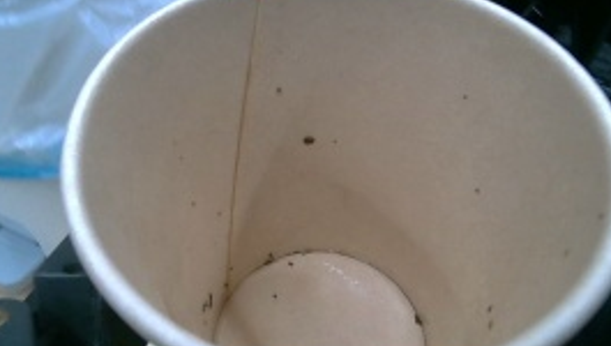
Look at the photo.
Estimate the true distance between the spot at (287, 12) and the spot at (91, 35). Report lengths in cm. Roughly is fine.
roughly 18 cm

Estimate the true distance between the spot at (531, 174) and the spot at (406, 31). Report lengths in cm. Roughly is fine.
roughly 3 cm

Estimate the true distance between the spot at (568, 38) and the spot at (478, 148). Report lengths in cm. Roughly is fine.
roughly 222 cm

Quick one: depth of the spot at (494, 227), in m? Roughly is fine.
roughly 0.09 m

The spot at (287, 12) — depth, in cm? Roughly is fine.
roughly 9 cm

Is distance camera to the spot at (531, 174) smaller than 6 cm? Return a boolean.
false

